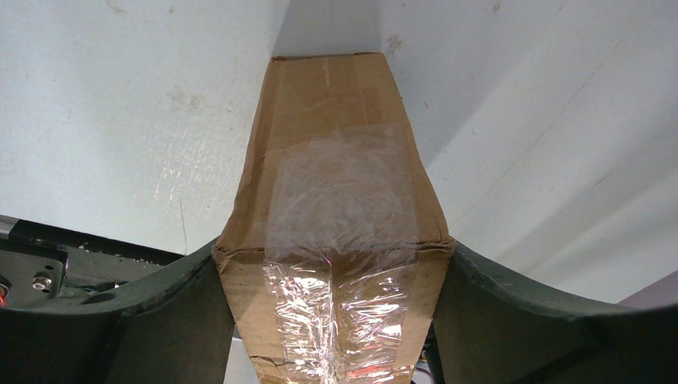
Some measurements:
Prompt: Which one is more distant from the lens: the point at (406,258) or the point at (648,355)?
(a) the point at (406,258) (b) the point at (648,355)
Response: (a)

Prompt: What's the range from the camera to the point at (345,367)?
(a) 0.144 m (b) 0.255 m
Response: (a)

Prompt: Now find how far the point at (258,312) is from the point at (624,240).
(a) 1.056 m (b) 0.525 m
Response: (b)

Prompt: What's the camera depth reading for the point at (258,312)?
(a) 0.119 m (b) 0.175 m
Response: (a)

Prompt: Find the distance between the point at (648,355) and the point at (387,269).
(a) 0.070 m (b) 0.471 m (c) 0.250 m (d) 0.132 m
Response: (a)

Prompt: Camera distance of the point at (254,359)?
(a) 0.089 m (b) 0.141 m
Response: (b)

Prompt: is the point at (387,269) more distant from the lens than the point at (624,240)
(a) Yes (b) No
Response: (b)

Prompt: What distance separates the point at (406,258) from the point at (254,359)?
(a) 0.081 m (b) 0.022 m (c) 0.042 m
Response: (a)

